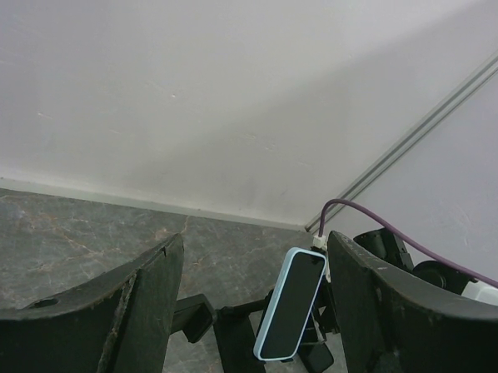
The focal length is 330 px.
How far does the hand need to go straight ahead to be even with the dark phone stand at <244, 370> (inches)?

1.0 inches

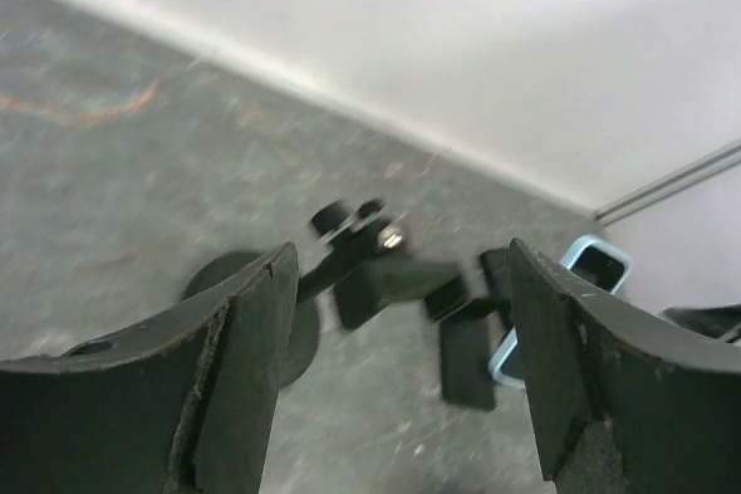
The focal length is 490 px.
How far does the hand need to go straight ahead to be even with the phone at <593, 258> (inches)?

5.7 inches

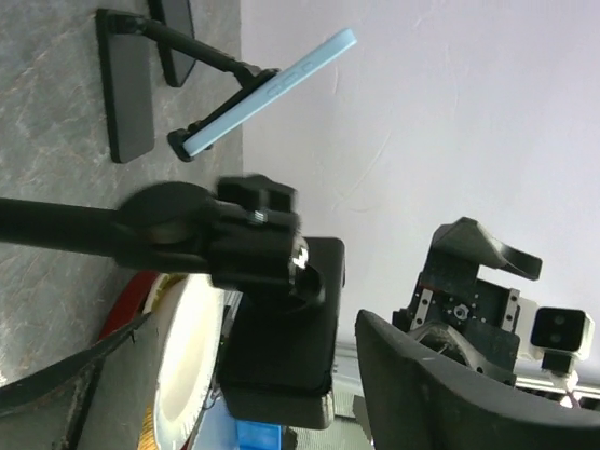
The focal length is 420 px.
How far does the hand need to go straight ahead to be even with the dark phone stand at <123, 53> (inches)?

10.1 inches

